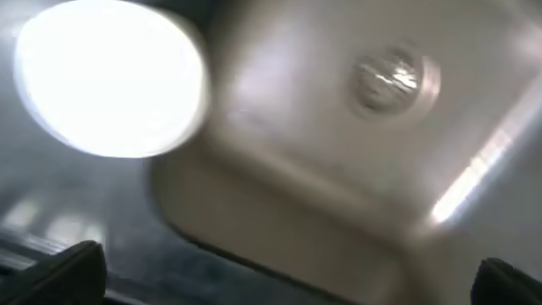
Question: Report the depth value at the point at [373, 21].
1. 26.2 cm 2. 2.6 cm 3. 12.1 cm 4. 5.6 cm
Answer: 1

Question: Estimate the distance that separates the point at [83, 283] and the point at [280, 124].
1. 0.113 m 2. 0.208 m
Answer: 2

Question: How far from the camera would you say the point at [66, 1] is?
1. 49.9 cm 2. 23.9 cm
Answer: 2

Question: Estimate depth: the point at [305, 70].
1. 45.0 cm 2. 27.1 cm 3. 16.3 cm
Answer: 2

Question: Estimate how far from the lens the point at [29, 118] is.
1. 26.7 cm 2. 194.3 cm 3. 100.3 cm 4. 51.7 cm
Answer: 1

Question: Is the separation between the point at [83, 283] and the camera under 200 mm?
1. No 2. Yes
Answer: 2

